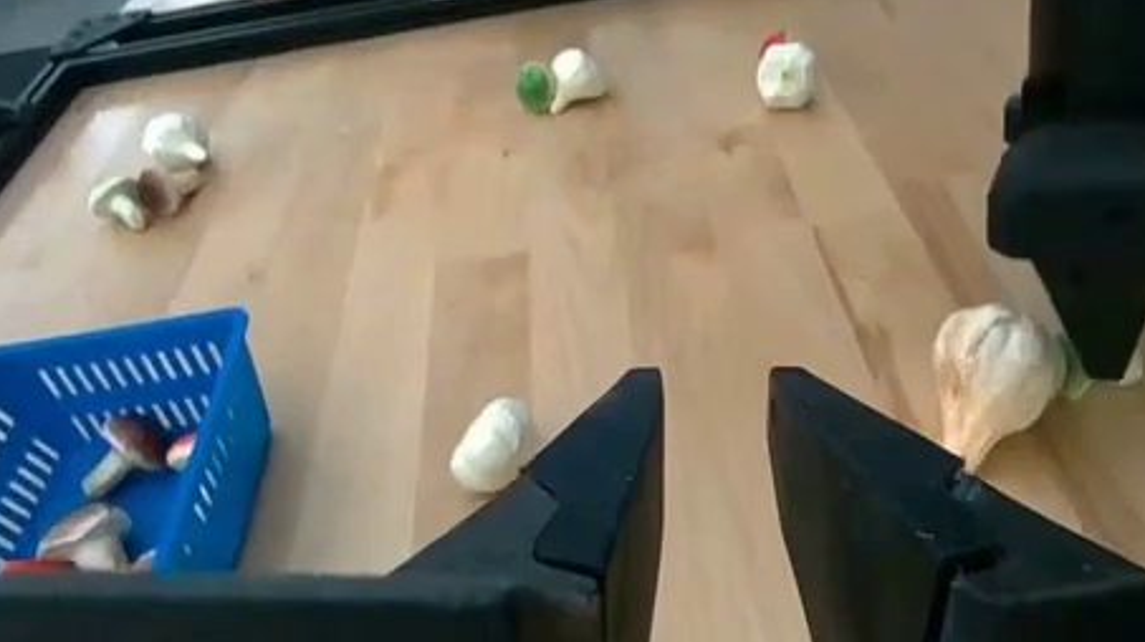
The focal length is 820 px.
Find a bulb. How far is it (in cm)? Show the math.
Position in the image: (987, 375)
Edges: (949, 317), (1028, 425)
Span in the image = sqrt((1028 - 949)^2 + (425 - 317)^2) = 134 px
Physical span ≈ 4.7 cm
Depth = focal length * physical span / span in the image = 820 * 4.7 / 134 = 28.8 cm
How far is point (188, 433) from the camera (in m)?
0.352
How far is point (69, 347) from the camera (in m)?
0.326
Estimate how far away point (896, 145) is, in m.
0.446
